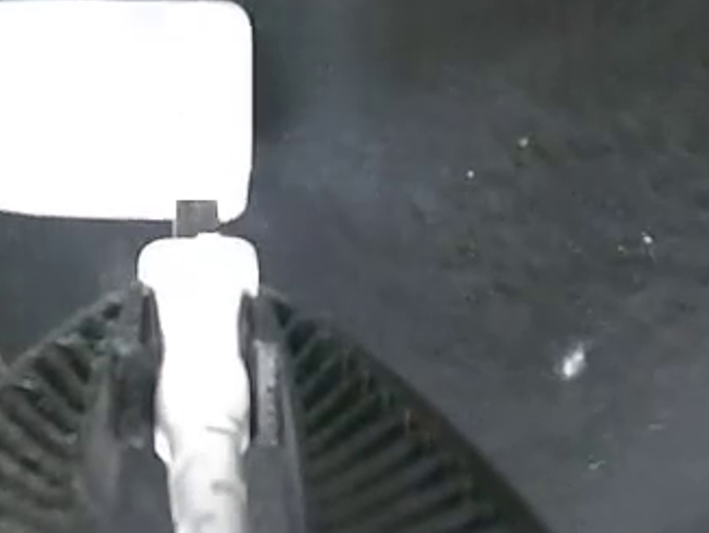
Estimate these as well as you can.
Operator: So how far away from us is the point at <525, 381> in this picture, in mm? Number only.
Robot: 212
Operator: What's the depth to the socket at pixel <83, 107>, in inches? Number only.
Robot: 5.5
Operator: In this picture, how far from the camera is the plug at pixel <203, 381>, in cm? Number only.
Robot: 12.3
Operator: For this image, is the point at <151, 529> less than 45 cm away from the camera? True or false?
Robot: true
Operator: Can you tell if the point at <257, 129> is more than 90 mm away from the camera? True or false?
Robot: true
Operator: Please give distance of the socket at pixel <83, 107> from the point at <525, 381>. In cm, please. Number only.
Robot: 11.4
